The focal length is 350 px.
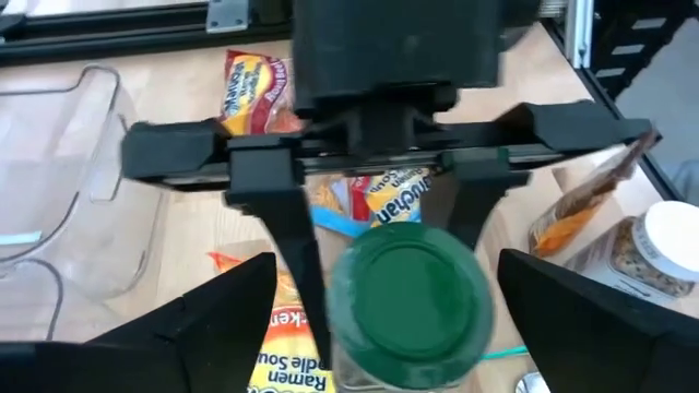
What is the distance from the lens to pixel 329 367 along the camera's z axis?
14.6 cm

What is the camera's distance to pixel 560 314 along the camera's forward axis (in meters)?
0.08

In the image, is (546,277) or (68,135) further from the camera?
(68,135)

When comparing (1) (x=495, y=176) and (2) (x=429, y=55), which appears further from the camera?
(1) (x=495, y=176)

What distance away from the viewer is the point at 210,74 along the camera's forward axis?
42.6 cm

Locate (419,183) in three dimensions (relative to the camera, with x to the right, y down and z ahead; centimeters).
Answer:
(5.6, -1.3, 29.2)

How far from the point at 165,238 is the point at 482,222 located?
0.927ft

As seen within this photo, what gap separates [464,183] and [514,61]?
378 mm

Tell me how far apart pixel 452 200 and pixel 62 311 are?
0.677 feet

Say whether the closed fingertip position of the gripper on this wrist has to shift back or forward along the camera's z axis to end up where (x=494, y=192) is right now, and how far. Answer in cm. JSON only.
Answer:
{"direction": "forward", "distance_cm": 2.5}

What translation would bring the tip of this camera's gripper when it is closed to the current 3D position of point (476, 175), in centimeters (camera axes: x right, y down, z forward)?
(3.6, -2.8, 2.1)

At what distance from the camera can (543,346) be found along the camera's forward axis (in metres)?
0.09

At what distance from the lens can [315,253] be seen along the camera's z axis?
139 millimetres

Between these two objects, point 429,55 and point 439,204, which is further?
point 439,204

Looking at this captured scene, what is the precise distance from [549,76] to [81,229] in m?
0.48

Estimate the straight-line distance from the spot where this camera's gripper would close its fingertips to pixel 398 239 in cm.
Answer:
1.5

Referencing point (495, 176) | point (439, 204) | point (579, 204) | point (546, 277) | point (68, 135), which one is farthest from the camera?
point (68, 135)

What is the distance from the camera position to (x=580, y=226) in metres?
0.26

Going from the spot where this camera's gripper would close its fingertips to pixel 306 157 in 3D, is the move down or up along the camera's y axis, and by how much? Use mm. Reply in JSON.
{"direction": "up", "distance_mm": 35}

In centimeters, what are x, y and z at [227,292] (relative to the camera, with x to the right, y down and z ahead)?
(-2.7, 2.0, 7.7)

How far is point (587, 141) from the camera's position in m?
0.13

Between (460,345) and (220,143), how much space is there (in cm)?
10.3

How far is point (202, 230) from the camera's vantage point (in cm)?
32.1

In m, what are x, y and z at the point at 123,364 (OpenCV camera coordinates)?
(-0.031, 0.022, 0.047)

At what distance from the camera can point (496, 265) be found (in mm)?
299

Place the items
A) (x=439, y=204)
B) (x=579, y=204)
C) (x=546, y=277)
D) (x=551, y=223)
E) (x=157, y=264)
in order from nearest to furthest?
1. (x=546, y=277)
2. (x=439, y=204)
3. (x=579, y=204)
4. (x=551, y=223)
5. (x=157, y=264)

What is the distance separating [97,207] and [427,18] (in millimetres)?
252
